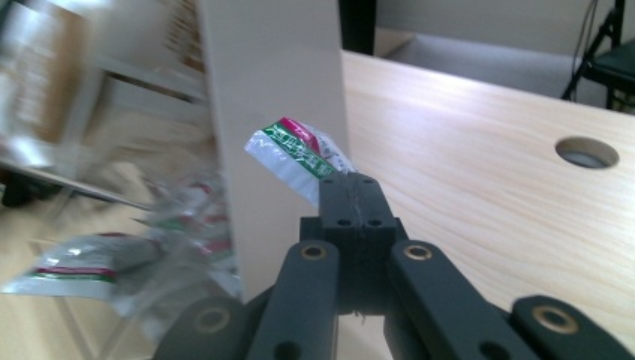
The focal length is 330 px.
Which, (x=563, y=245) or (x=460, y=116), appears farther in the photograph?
(x=460, y=116)

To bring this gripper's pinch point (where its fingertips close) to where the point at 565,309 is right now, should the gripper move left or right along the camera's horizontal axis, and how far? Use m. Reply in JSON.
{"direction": "right", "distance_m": 0.034}

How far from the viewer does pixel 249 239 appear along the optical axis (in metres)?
0.192

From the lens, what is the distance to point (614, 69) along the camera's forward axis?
1095 mm

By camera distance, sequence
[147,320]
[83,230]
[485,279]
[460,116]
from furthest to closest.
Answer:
[460,116] → [83,230] → [485,279] → [147,320]

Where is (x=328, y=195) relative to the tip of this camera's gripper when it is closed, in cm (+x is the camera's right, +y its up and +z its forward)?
(-0.5, 0.4, -1.5)

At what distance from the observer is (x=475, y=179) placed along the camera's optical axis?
1.024ft

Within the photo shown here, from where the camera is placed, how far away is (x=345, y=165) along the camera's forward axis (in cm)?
13.6

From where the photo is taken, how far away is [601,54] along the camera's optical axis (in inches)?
45.48

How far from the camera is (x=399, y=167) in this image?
339 mm

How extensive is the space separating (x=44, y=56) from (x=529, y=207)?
0.330 m

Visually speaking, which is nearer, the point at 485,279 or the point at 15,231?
the point at 485,279

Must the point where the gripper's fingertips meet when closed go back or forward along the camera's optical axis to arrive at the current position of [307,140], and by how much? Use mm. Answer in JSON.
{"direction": "forward", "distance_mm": 22}

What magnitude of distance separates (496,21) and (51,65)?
1.985m

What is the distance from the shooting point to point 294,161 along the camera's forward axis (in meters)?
0.124

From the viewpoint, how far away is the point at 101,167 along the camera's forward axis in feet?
0.423

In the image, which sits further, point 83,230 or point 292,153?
point 83,230

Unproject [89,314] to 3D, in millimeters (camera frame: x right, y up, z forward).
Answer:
(-187, -110, 266)

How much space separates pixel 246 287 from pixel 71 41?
6.17 inches

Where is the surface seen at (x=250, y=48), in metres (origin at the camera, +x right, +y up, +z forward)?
(-0.029, 0.059, 0.145)

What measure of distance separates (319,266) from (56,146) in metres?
0.107

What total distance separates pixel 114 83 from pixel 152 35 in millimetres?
22

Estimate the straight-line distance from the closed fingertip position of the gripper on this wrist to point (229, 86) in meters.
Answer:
0.076

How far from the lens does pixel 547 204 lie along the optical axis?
10.96 inches

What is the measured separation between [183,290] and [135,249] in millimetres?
43

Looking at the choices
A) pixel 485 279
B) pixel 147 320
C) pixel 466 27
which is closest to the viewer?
pixel 147 320

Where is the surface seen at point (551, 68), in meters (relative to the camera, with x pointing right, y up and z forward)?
(1.110, 0.529, 1.517)
